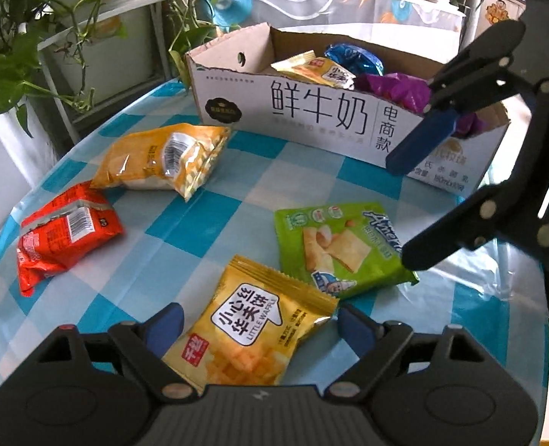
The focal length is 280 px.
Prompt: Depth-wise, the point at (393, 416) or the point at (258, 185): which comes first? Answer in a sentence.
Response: Comparing the point at (393, 416) with the point at (258, 185), the nearer to the camera is the point at (393, 416).

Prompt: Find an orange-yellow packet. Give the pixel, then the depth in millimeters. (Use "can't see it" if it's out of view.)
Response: (160, 160), 184mm

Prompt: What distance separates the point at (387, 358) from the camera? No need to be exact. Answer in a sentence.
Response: Looking through the camera, the point at (387, 358) is about 71mm away.

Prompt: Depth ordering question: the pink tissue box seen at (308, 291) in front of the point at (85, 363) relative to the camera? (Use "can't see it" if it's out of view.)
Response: can't see it

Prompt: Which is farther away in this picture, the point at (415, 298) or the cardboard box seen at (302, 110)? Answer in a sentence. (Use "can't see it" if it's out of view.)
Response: Measured from the camera, the farther of the point at (415, 298) and the cardboard box seen at (302, 110) is the cardboard box seen at (302, 110).

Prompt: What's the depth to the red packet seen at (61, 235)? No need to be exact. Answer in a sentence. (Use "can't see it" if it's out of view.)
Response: Measured from the camera, the red packet seen at (61, 235) is 168mm away.

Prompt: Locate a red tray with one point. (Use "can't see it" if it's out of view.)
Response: can't see it

